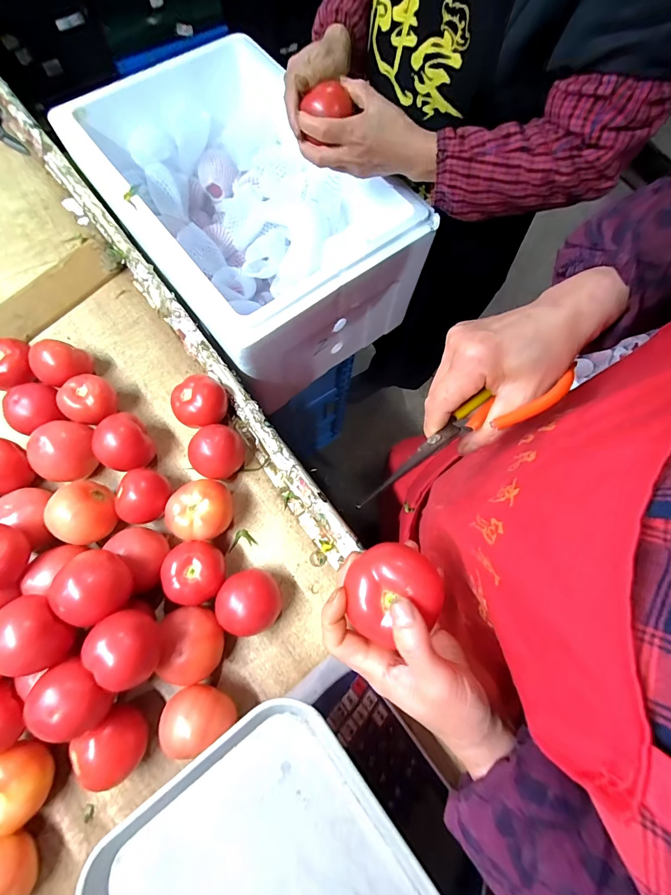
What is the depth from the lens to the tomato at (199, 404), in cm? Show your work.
Opposite edges: (170, 401), (228, 401)
Physical span parallel to the image plane ≈ 7.3 cm
Apparent span = 228 - 170 = 58 px
Focal length ≈ 380 px
Distance = focal length × physical span / apparent span = 380 × 7.3 / 58 = 47.8 cm
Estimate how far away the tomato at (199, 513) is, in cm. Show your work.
Opposite edges: (164, 510), (233, 510)
Physical span parallel to the image plane ≈ 8.0 cm
Apparent span = 233 - 164 = 69 px
Distance = focal length × physical span / apparent span = 380 × 8.0 / 69 = 44.1 cm
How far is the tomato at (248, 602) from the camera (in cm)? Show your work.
Opposite edges: (248, 569), (248, 637)
Physical span parallel to the image plane ≈ 7.5 cm
Apparent span = 637 - 569 = 68 px
Distance = focal length × physical span / apparent span = 380 × 7.5 / 68 = 41.9 cm
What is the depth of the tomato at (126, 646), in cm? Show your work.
Opposite edges: (121, 610), (121, 692)
Physical span parallel to the image plane ≈ 7.7 cm
Apparent span = 692 - 610 = 82 px
Distance = focal length × physical span / apparent span = 380 × 7.7 / 82 = 35.7 cm
